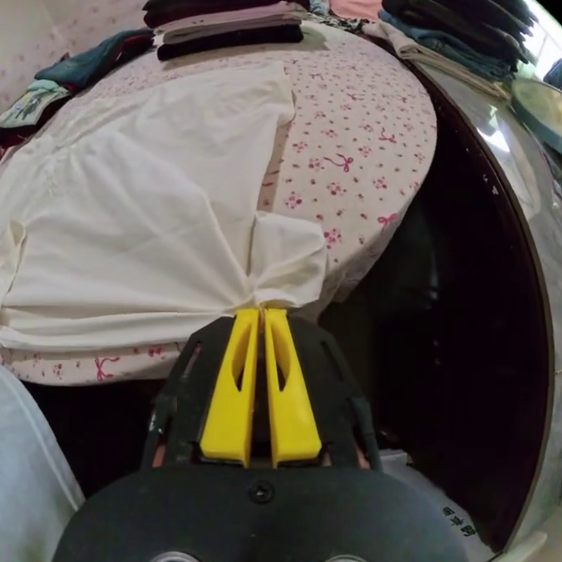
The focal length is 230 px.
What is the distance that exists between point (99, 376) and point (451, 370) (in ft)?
2.00

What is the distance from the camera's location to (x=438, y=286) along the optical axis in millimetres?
553

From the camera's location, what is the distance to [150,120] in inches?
10.72

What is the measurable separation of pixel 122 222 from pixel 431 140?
391 mm

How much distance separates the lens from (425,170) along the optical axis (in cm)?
23.0

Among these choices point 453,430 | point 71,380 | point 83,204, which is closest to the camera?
point 71,380

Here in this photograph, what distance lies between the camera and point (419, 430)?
482 mm

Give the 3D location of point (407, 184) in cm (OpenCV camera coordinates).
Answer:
(13.5, -10.4, 22.1)

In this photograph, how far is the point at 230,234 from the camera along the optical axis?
0.650ft

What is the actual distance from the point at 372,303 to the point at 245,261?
75.5cm

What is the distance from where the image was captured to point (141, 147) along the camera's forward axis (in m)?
0.25

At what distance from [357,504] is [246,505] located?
0.03m

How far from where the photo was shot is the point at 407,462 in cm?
49.0

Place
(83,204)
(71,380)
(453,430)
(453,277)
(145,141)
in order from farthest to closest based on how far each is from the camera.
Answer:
(453,277), (453,430), (145,141), (83,204), (71,380)

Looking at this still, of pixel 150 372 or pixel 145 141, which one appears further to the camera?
pixel 145 141

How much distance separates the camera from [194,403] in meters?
0.06

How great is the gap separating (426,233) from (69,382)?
81.9 centimetres

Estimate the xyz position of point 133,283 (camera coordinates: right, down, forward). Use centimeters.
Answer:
(-13.2, -0.2, 18.3)

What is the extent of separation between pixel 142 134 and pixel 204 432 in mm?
369

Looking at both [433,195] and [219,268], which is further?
[433,195]

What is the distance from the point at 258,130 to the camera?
0.810 feet

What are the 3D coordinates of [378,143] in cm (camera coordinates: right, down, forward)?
(11.7, -16.5, 24.2)

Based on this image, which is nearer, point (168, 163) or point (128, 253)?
point (128, 253)
